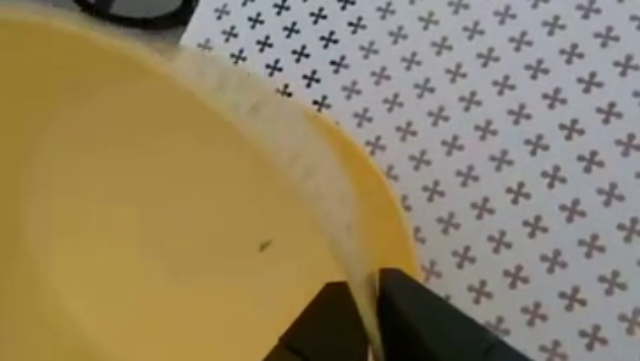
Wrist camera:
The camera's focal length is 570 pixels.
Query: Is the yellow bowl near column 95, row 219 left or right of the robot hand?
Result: Left, as far as I can tell.
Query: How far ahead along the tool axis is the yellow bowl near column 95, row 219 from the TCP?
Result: Approximately 0.037 metres.
